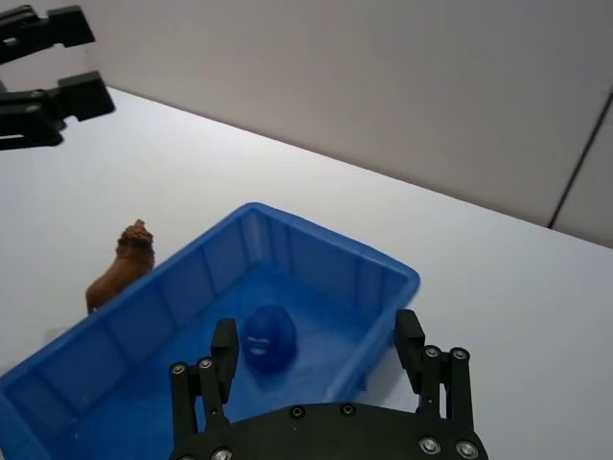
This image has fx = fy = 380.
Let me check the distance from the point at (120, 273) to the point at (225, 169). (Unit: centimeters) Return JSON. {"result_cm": 25.6}
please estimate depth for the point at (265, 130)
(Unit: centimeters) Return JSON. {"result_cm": 61.8}
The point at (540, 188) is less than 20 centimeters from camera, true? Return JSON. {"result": false}
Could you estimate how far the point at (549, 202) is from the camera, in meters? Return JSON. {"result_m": 0.412}
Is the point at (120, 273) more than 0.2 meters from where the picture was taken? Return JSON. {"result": true}
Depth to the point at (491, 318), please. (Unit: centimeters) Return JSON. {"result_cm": 33.4}
